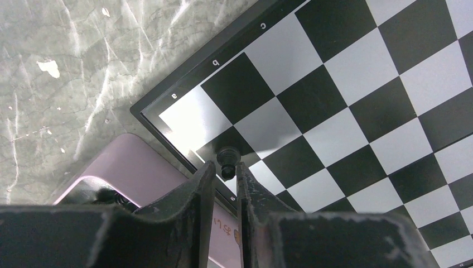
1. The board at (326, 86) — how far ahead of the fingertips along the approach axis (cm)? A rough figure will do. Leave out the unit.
3
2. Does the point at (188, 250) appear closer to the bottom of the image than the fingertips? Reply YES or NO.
YES
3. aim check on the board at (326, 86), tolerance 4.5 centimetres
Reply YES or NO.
NO
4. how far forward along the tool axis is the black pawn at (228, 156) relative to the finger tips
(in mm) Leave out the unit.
6
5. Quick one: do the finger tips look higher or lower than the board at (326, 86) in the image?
lower
